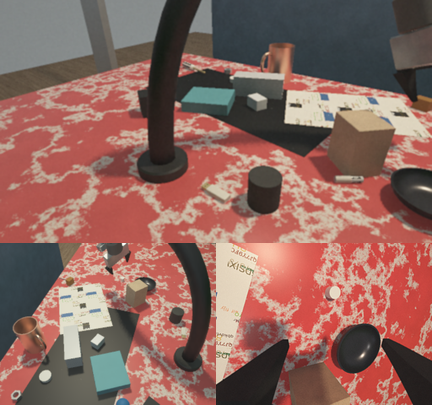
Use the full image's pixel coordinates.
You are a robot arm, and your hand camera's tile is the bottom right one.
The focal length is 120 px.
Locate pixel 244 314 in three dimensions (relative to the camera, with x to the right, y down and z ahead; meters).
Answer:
(-0.111, -0.014, 0.170)

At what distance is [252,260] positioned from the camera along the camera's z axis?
15.9cm

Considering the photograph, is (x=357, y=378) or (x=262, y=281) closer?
(x=262, y=281)

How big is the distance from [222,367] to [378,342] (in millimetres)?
278

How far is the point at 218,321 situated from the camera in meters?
0.159

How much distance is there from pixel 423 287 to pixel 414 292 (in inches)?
1.42

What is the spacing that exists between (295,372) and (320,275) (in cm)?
17.2

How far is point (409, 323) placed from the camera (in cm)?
33.2

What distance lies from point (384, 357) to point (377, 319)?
11.4 centimetres

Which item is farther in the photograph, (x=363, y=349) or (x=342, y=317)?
(x=363, y=349)

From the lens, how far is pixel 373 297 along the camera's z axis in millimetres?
258

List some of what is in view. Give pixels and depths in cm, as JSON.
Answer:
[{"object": "box", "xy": [316, 386], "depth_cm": 18.0}, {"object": "cap", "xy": [333, 292], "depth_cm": 19.7}, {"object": "bowl", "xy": [358, 348], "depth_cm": 26.9}]

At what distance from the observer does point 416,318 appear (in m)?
0.339

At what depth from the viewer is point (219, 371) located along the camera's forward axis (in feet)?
0.569

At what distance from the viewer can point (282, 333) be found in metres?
0.198

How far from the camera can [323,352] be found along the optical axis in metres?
0.239

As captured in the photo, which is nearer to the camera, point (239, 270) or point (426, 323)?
point (239, 270)

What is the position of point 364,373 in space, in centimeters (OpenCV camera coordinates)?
(10.3, 12.5, 30.5)
